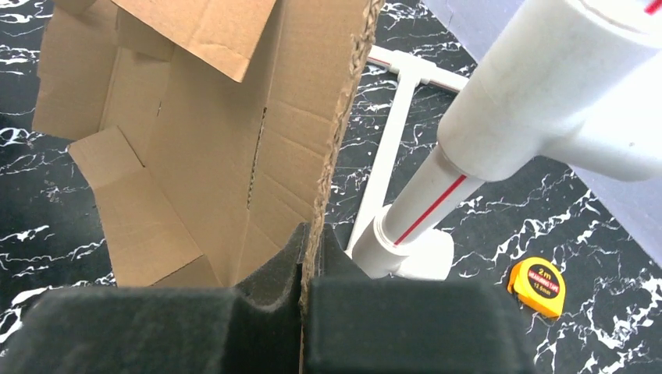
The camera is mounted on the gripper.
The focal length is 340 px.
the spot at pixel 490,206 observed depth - 0.447 metres.
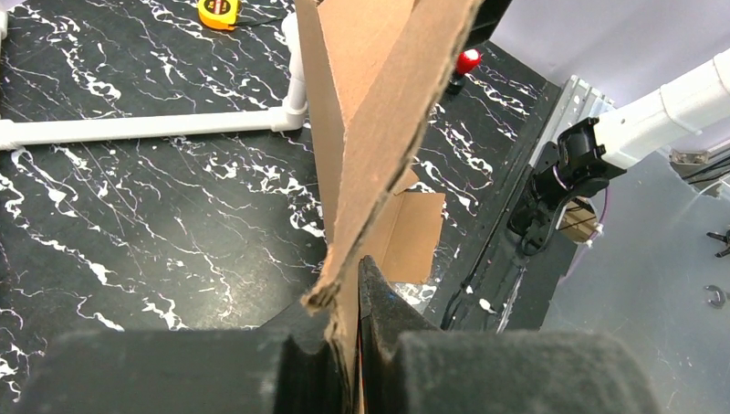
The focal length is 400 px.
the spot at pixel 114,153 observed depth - 0.496 metres.
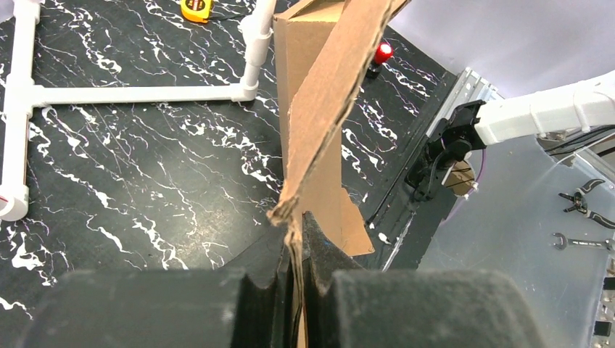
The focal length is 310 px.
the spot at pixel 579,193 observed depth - 0.747 metres.
